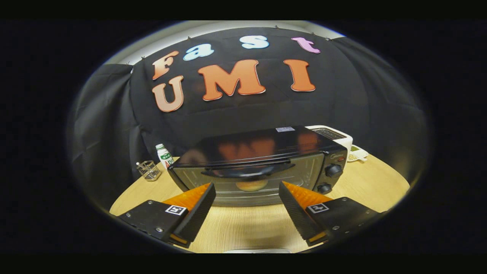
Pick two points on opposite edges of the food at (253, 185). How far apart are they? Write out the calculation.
Physical size ≈ 5.7 cm
Edges: (237, 187), (266, 185)
Size in the image = √((266 - 237)² + (187 - 185)²) = 29 px
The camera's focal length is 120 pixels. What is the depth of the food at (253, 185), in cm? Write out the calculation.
Distance = focal length · physical size / size in the image = 120 · 5.7 / 29 = 23.6 cm
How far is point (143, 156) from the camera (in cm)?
92.7
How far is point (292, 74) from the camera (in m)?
0.653
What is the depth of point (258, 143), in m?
0.276
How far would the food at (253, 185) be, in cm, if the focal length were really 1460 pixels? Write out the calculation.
Distance = focal length · physical size / size in the image = 1460 · 5.7 / 29 = 287.0 cm
